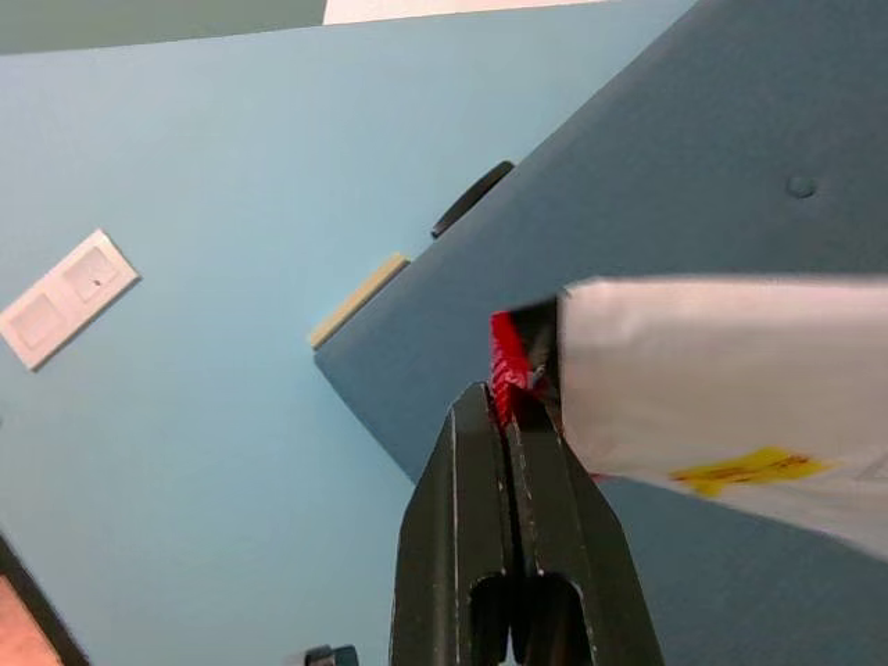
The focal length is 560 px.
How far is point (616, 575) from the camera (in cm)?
6.7
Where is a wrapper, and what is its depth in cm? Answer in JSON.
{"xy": [722, 396], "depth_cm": 9.9}
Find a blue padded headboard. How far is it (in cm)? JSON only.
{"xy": [722, 167], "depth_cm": 56.0}
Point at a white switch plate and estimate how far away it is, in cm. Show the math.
Position in the image: (70, 290)
Opposite edges: (10, 347), (119, 253)
Size in pixels = sqrt((119 - 10)^2 + (347 - 253)^2) = 144 px
True size: about 17.2 cm
Depth = focal length * true size / size in pixels = 560 * 17.2 / 144 = 66.9 cm
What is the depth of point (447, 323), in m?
0.548
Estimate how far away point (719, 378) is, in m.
0.097
